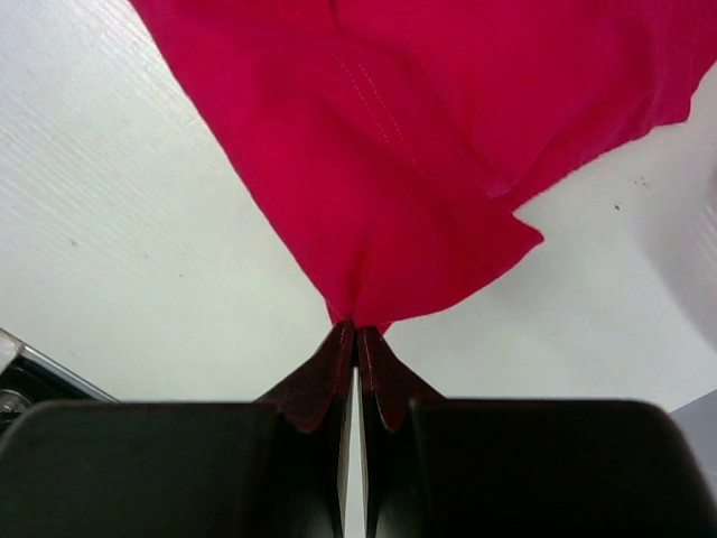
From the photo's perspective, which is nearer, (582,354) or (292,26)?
(292,26)

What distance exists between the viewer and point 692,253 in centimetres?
25.4

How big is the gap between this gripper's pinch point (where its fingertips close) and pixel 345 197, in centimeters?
9.8

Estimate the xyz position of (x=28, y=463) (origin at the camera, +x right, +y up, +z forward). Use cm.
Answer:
(-2.3, -1.4, 3.1)

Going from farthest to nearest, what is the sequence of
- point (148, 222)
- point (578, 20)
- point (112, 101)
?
point (148, 222), point (112, 101), point (578, 20)

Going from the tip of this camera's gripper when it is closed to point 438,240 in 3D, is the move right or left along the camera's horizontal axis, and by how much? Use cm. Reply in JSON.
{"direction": "right", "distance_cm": 4.5}

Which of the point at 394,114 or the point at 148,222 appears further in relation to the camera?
the point at 148,222

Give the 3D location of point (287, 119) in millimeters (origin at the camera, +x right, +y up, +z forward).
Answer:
(-33, 72, 214)

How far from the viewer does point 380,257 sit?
0.239 metres

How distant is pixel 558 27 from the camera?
7.49 inches

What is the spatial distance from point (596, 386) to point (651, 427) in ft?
1.046

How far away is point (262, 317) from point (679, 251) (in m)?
0.252

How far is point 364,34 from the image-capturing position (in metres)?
0.194

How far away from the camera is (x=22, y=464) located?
31 millimetres

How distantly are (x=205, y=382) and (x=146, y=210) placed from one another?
0.130 m

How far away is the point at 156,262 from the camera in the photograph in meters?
0.262

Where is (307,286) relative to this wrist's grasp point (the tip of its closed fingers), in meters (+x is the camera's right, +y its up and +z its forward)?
(-0.029, 0.009, 0.120)

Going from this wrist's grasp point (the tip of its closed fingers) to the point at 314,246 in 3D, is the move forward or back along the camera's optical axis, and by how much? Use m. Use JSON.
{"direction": "forward", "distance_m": 0.094}

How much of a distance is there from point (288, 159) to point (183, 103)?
2.30 inches

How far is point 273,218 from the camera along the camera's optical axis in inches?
9.53

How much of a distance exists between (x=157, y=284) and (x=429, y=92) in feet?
0.630

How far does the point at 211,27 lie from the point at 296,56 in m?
0.039

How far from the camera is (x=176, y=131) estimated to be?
22.4 cm

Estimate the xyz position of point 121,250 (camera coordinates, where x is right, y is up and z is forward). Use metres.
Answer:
(-0.137, 0.010, 0.259)

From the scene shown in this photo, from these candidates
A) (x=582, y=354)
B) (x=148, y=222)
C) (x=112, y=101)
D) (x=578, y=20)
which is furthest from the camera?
(x=582, y=354)

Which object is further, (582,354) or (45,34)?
(582,354)

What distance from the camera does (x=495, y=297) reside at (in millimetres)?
271
